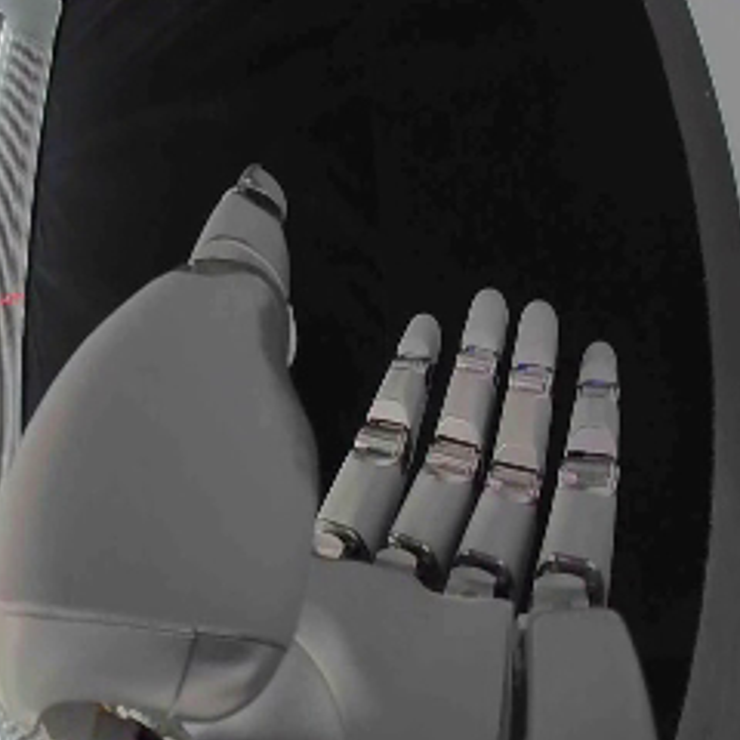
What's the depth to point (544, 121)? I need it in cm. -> 52.7 cm
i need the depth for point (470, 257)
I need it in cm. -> 56.7 cm
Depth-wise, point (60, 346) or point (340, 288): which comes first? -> point (340, 288)
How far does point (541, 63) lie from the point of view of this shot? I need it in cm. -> 52.6 cm
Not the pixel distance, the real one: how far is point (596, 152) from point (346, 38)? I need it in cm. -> 43.4 cm
